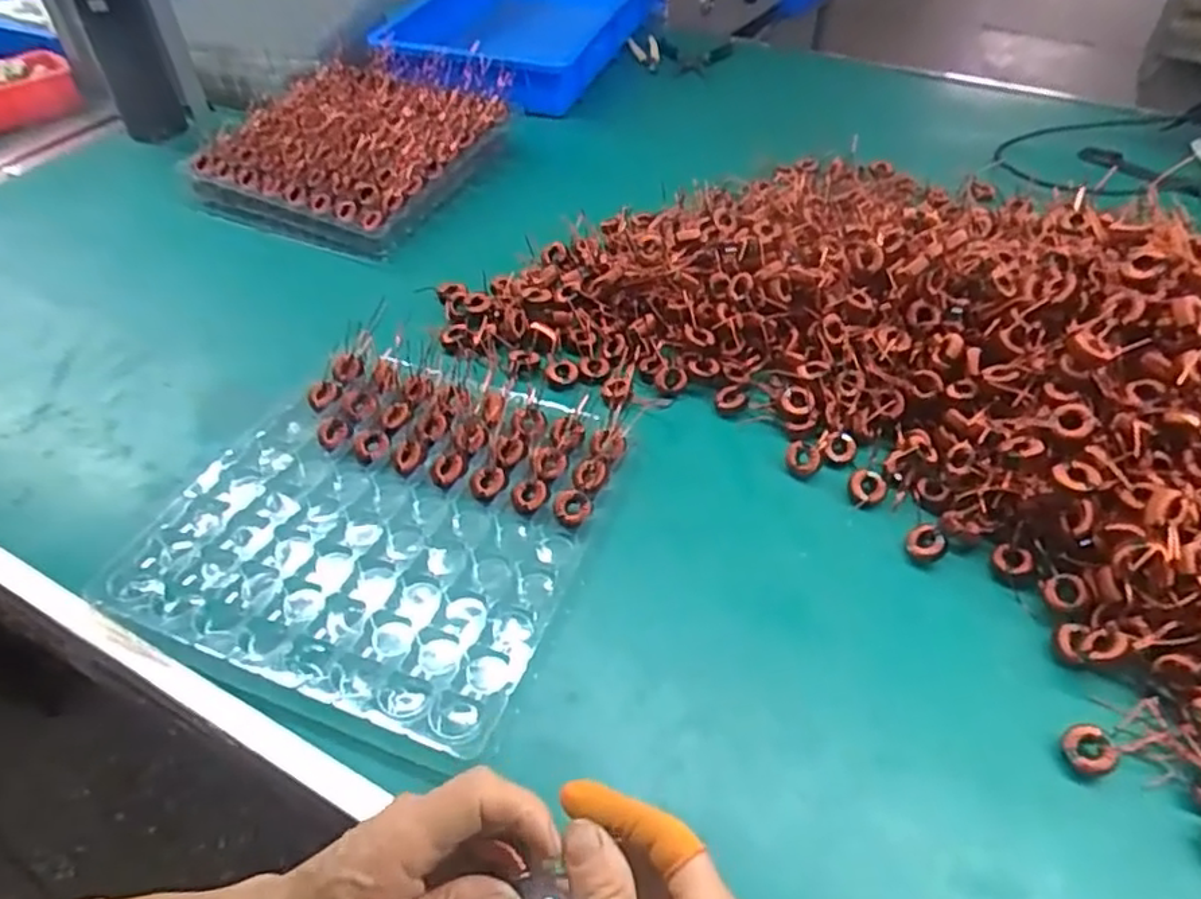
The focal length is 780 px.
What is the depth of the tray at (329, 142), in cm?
86.2
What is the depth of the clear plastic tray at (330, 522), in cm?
55.2
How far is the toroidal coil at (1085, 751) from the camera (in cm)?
44.1
